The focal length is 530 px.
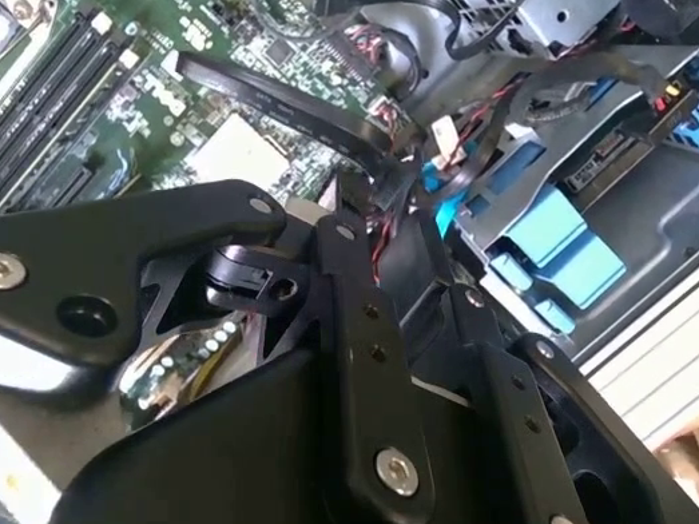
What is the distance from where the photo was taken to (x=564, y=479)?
0.246 feet

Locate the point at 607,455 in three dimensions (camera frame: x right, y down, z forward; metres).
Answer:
(0.045, 0.034, 0.092)

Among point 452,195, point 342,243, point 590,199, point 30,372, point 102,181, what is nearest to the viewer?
point 30,372

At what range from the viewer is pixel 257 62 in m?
0.297

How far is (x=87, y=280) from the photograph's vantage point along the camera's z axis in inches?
2.82

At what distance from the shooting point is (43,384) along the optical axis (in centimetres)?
6.4

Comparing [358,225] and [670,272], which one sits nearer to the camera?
[358,225]

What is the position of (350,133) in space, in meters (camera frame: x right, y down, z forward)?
(0.000, -0.040, 0.163)

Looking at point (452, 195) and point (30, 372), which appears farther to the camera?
point (452, 195)

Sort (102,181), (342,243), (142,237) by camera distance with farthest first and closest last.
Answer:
(102,181)
(342,243)
(142,237)

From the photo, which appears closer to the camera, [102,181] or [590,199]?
[590,199]

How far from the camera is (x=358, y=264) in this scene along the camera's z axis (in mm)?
107

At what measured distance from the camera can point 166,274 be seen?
8.8cm

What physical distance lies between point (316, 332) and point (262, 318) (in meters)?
0.020

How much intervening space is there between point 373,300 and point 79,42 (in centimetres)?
26.5

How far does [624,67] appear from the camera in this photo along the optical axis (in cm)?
19.2

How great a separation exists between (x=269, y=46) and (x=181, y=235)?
0.239 m

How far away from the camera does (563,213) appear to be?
20.7 cm

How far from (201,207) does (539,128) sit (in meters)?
0.193

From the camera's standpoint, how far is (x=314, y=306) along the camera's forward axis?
0.098 m

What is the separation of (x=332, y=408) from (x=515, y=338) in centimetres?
5.9

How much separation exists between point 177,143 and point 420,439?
279 mm

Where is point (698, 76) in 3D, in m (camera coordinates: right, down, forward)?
(0.130, -0.069, 0.190)
